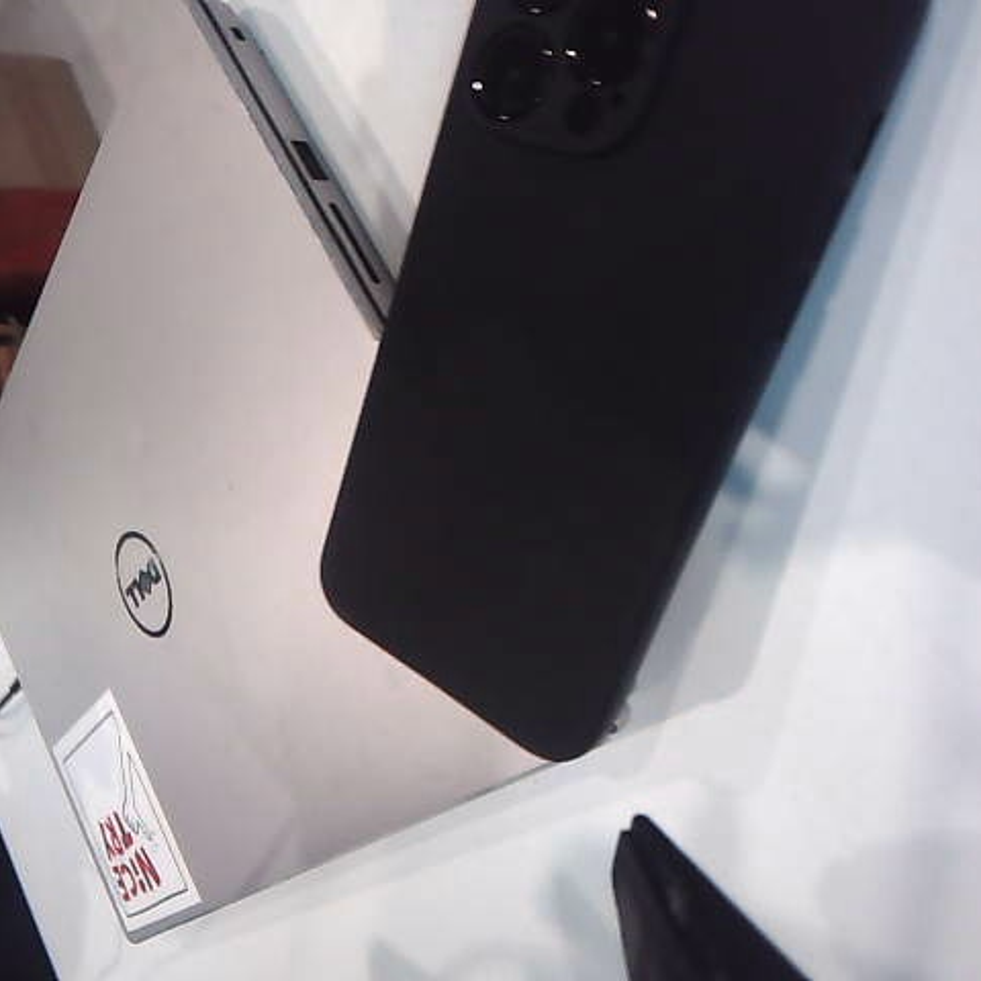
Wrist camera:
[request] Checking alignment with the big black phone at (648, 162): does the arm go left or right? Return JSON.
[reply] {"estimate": "right"}
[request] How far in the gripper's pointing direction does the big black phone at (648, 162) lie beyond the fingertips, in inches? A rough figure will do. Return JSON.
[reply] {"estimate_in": 5}
